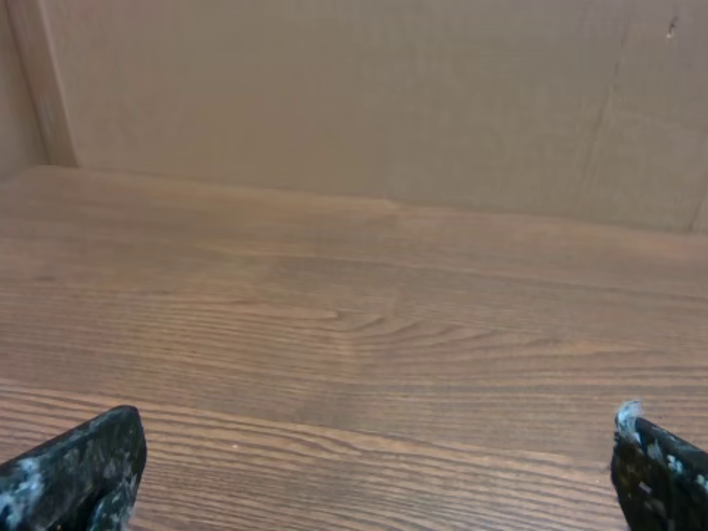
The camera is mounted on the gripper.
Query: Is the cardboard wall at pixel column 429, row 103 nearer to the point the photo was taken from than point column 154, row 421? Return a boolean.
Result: False
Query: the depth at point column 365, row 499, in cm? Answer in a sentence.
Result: Point column 365, row 499 has a depth from the camera of 26 centimeters.
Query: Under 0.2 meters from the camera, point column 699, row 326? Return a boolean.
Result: False
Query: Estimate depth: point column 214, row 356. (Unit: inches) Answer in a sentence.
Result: In this image, the depth of point column 214, row 356 is roughly 14 inches.
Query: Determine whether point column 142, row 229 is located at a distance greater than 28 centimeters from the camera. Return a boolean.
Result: True
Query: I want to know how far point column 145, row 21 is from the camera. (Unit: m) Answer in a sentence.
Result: The estimated depth of point column 145, row 21 from the camera is 0.57 meters.
